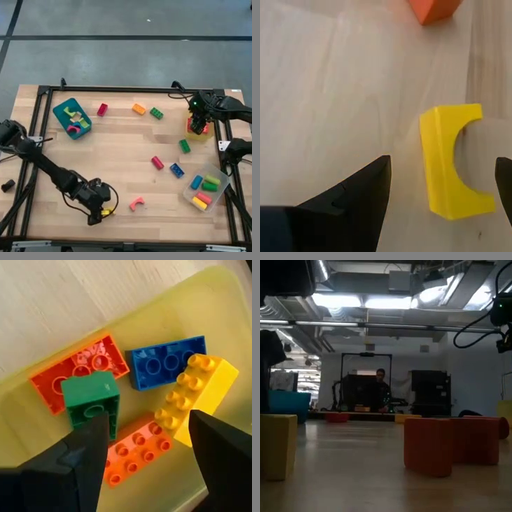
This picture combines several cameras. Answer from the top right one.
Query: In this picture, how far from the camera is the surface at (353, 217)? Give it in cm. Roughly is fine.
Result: Its depth is about 6 cm.
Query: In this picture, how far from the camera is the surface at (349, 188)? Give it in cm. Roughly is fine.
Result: Its depth is about 7 cm.
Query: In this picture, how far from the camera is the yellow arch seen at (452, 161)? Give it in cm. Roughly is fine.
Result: Its depth is about 12 cm.
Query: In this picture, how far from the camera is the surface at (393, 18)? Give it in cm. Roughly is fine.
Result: Its depth is about 16 cm.
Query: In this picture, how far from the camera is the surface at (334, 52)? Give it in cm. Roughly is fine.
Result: Its depth is about 15 cm.
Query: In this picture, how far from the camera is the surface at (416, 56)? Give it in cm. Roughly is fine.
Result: Its depth is about 16 cm.
